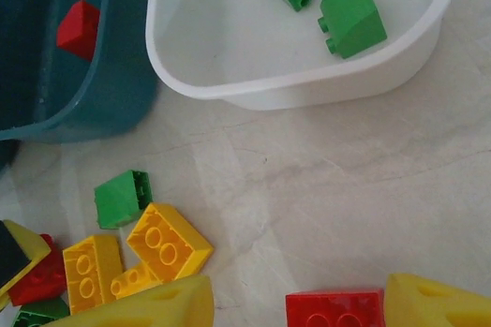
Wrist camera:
which way would the green brick at <122, 198> have to go, left or right, to be in the middle of the frame horizontally?
Answer:
right
Within the camera frame, is the white bin at <226, 40> situated up or down from the green brick at <122, 198>?
Answer:
up
camera frame: the location of the teal bin at <55, 96> relative to the white bin at <226, 40>, as left/right, up/down, forward/back distances? Measure in meters. Positive means right and up and forward.
Answer:
-0.165, -0.029, 0.067
